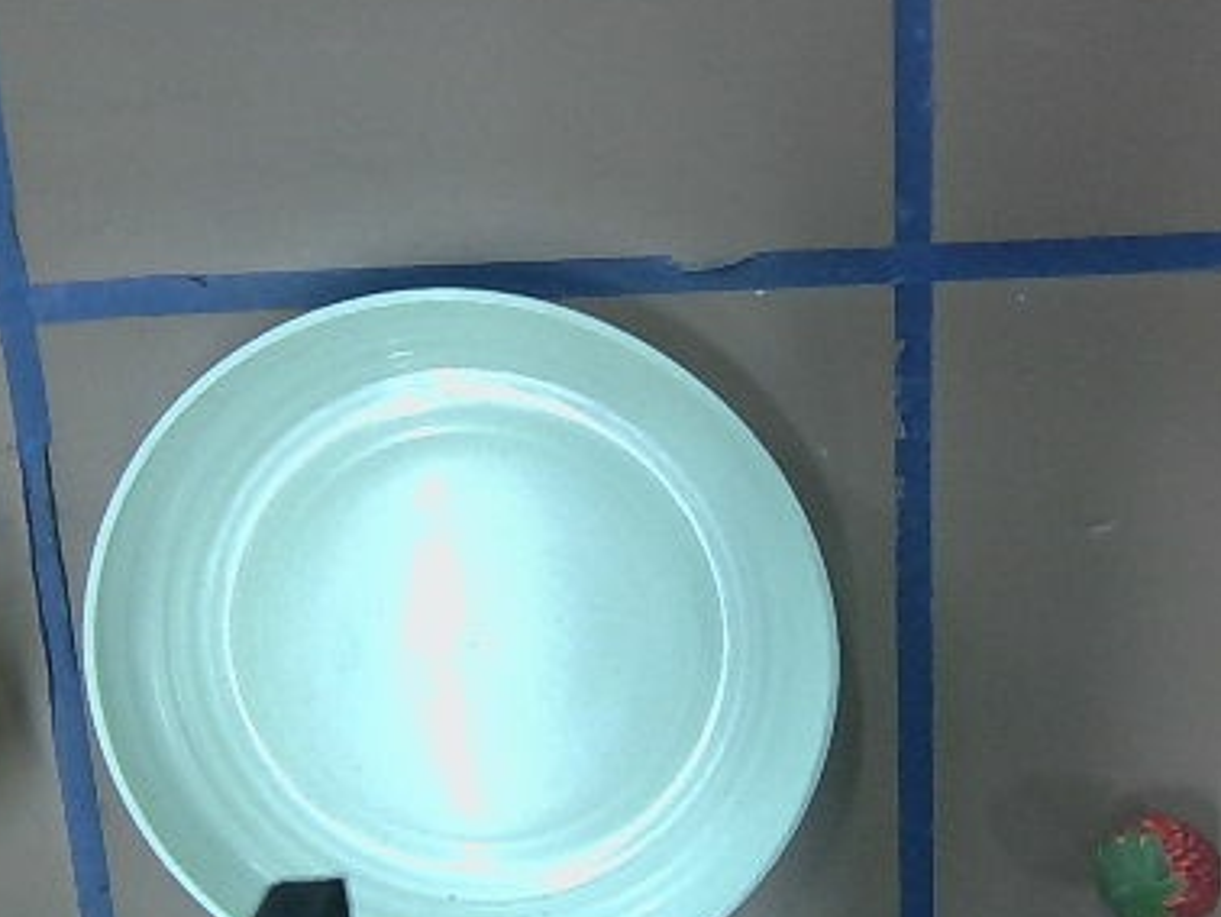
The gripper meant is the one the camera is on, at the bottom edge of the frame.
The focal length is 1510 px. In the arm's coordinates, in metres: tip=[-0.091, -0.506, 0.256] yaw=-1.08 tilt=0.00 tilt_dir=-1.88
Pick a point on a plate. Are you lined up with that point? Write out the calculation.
Plate: pixel (460, 618)
Spot straight below the gripper: (760, 498)
Error right in the image ~ -0.082 m
Error up in the image ~ -0.034 m
Image right, in the arm's axes = (cos(yaw), sin(yaw)) = (cos(-1.08), sin(-1.08)) = (0.471, -0.882)
Image up, in the arm's axes = (-sin(yaw), cos(yaw)) = (0.882, 0.471)
Move = error right * image right + error up * image up = -0.082 * (0.471, -0.882) + (-0.034) * (0.882, 0.471) = (-0.069, 0.056) m
New position = tip + move = (-0.091, -0.506) + (-0.069, 0.056) = (-0.160, -0.450) m
Length of the move = sqrt((-0.069)**2 + 0.056**2) = 0.089 m
Lined up (within 0.02 m)? 0.089 >= 0.02, so no
